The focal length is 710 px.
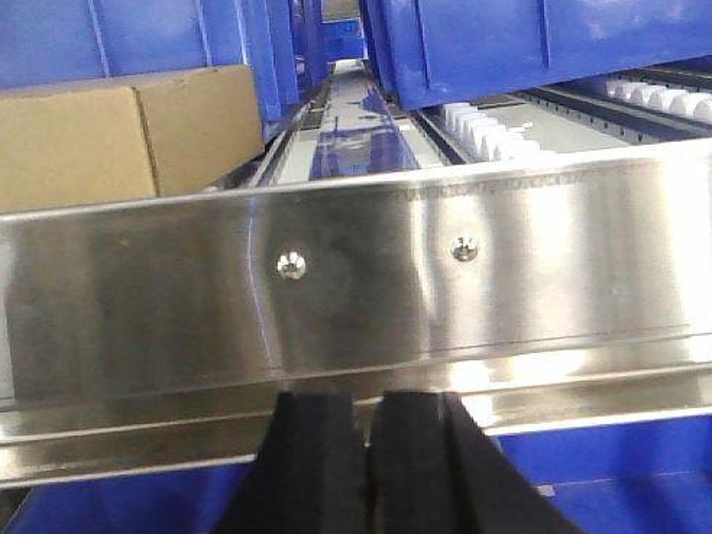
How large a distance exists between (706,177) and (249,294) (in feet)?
0.48

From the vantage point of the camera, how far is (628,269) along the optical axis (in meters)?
0.23

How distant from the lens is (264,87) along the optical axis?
0.49m

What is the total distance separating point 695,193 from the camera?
0.22 meters

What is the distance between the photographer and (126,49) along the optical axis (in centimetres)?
46.1

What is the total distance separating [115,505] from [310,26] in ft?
1.96

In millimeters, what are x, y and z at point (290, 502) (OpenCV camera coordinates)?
(-8, 27, 84)

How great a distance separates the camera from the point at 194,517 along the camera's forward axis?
851 millimetres

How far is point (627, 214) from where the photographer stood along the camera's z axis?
22.7 centimetres

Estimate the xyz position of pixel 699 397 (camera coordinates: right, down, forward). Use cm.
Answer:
(11.6, 4.4, 24.5)

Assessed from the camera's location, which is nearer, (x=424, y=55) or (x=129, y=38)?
(x=129, y=38)

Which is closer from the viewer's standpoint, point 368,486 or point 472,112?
point 368,486

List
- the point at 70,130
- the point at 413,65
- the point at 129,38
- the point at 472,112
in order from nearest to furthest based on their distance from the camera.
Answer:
the point at 70,130, the point at 129,38, the point at 472,112, the point at 413,65

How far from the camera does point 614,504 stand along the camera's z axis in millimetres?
861

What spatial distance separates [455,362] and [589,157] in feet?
0.26

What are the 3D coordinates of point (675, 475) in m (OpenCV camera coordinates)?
(0.389, 0.254, 0.888)

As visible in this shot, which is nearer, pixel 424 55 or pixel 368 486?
pixel 368 486

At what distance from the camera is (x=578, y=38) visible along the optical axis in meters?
0.60

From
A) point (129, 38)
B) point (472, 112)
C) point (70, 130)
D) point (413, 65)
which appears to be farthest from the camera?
point (413, 65)

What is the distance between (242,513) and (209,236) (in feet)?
0.49

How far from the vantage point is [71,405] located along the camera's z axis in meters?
0.24

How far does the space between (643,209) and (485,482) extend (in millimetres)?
167

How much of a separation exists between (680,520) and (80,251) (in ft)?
2.67
